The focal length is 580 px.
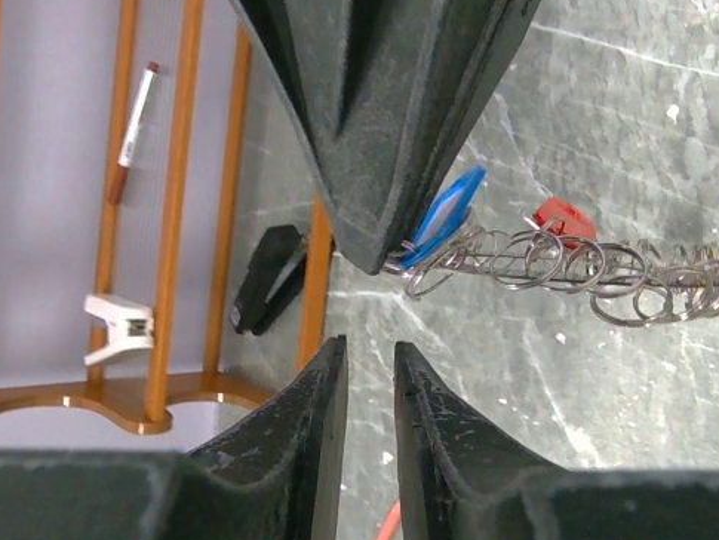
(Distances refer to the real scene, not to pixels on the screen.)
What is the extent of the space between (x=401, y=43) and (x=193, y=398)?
55.0cm

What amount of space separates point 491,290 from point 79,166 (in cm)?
42.0

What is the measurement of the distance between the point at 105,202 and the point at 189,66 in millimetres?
179

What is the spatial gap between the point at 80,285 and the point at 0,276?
72mm

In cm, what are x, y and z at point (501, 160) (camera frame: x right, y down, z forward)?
(11.4, -8.7, 46.2)

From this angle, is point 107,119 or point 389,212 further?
point 107,119

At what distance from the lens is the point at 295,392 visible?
114mm

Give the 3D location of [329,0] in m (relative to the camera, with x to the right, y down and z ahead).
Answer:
(-0.006, -0.059, 0.128)

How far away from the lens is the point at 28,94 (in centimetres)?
54.5

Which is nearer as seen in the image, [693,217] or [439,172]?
[439,172]

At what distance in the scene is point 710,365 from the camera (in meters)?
0.352

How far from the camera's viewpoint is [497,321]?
1.503 ft

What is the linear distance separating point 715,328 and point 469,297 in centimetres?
18.2

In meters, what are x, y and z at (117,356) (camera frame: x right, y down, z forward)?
(-0.215, 0.077, 0.520)

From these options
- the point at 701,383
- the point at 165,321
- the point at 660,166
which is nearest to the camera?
the point at 701,383

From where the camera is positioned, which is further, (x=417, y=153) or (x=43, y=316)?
(x=43, y=316)

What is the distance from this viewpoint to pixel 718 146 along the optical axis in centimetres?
35.6

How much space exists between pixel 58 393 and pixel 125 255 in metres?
0.146

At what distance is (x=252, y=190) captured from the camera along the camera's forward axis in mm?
684

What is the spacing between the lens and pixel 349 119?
139mm

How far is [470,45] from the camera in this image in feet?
0.393

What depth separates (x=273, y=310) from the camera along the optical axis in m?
0.623

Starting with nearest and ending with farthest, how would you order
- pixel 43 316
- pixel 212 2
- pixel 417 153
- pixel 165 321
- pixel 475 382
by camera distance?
pixel 475 382, pixel 417 153, pixel 165 321, pixel 43 316, pixel 212 2
